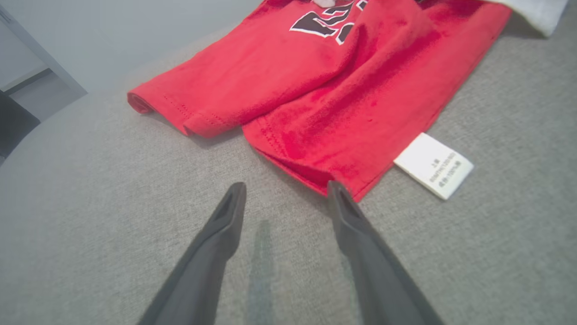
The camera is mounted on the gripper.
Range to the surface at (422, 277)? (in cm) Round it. Approximately 10 cm.
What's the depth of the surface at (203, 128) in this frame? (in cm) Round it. Approximately 15 cm.
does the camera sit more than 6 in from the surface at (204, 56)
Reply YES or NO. YES.
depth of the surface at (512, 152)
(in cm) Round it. Approximately 12 cm.
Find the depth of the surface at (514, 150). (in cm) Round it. Approximately 12 cm.
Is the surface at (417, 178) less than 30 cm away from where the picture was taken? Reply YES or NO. YES.
